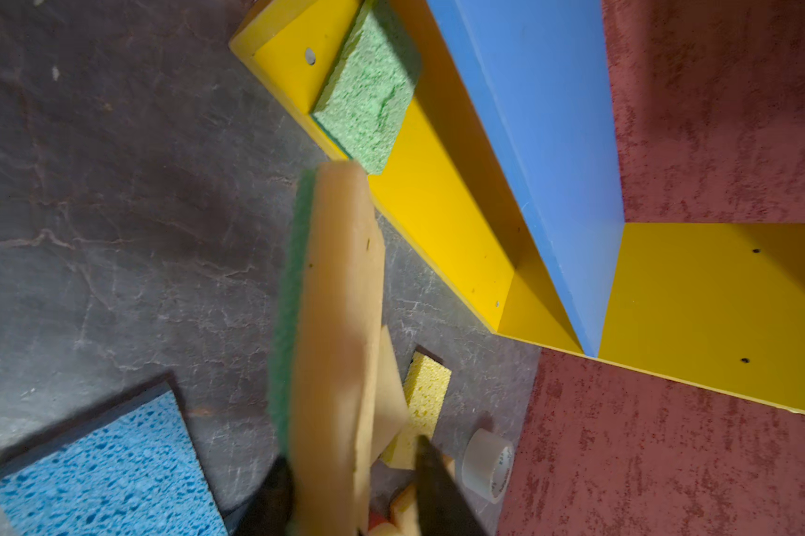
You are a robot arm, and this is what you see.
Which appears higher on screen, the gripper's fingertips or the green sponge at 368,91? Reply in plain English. The green sponge at 368,91 is higher in the camera image.
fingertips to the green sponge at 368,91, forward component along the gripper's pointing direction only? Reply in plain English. The green sponge at 368,91: 220 millimetres.
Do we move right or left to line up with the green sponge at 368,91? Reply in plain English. Right.
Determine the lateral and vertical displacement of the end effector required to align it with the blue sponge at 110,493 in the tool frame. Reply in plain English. Move 131 millimetres left and 89 millimetres down.
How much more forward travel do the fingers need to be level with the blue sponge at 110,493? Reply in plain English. 44 millimetres.
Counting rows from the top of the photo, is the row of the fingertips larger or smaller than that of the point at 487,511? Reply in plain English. The row number is smaller for the fingertips.
